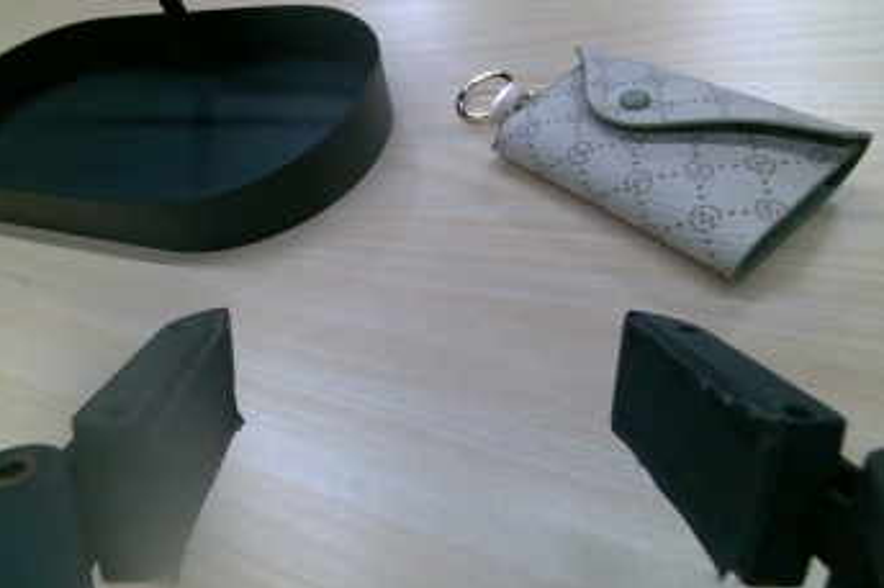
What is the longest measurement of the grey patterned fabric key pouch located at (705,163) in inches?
5.9
